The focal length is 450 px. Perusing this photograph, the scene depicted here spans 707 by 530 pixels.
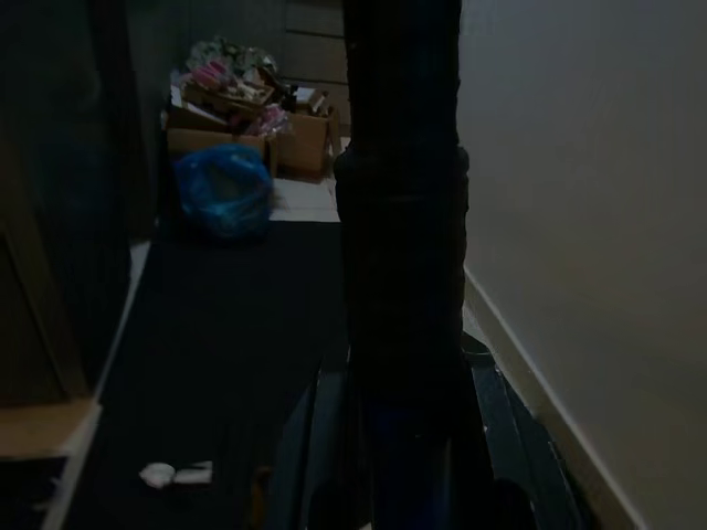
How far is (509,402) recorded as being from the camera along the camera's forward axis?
0.263 feet

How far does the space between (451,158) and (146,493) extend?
1015 millimetres

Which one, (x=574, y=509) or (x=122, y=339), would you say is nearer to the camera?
(x=574, y=509)

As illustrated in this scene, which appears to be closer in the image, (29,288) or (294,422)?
(294,422)

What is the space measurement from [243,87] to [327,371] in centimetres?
181.9

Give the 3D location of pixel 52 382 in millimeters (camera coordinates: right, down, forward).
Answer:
(-639, 250, 932)

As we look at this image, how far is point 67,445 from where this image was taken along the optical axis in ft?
3.006

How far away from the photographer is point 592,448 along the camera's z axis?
3.240 ft

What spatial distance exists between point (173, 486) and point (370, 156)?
999mm

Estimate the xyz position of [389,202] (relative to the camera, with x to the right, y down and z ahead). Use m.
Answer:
(0.005, -0.009, 0.068)

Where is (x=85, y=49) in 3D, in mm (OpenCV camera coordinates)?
(-588, -463, 961)

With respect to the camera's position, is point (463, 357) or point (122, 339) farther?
point (122, 339)

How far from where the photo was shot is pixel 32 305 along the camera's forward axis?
809 millimetres

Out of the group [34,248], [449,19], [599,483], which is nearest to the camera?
[449,19]

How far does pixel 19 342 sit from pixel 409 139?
40.79 inches

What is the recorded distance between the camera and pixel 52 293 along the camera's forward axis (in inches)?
31.85

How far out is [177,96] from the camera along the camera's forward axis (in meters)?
1.577

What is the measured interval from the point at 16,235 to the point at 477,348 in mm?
859

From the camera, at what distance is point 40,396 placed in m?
0.949

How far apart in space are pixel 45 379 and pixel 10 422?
131mm

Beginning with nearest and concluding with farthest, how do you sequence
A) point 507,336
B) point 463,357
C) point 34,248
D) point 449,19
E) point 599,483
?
point 449,19
point 463,357
point 34,248
point 599,483
point 507,336

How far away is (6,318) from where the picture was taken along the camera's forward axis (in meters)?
0.814

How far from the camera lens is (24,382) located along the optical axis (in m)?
0.915
